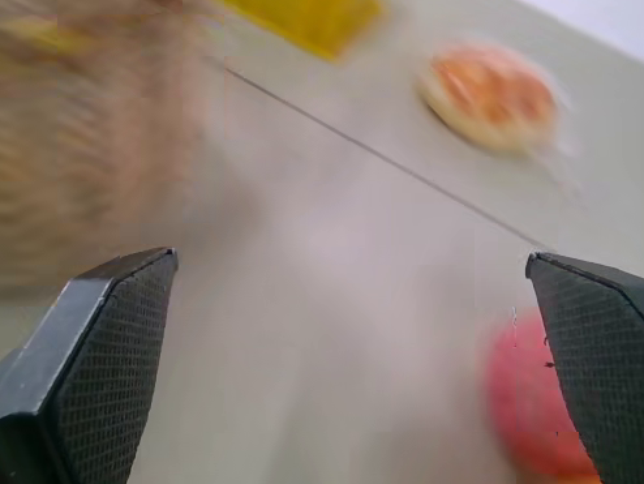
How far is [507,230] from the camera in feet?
0.97

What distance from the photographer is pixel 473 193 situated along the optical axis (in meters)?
0.31

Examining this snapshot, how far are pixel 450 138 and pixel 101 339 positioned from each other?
0.30 meters

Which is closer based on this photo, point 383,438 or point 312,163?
point 383,438

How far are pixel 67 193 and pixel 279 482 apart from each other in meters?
0.12

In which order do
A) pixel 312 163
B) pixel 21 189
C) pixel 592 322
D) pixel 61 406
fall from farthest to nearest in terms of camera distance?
pixel 312 163
pixel 21 189
pixel 592 322
pixel 61 406

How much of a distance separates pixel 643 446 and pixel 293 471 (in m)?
0.12

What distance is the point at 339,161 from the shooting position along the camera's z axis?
0.949ft

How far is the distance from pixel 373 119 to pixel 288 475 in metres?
0.22

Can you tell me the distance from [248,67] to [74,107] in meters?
0.18

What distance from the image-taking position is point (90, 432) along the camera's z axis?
0.06 metres

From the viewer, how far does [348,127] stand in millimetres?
313

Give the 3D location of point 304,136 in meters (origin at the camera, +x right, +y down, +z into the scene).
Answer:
(-0.010, -0.060, 0.295)

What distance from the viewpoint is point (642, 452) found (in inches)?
2.75

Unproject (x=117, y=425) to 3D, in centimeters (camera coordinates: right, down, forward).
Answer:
(-2.9, 2.6, 7.1)

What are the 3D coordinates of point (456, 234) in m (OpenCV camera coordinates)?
(0.072, -0.004, 0.280)

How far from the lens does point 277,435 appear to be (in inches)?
7.00

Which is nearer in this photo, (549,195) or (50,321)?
(50,321)

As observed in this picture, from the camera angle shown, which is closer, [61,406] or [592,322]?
[61,406]

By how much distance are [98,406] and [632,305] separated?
7.4cm

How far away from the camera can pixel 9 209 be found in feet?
0.51

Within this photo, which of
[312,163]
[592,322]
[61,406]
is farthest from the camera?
[312,163]

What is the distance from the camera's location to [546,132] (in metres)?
0.38
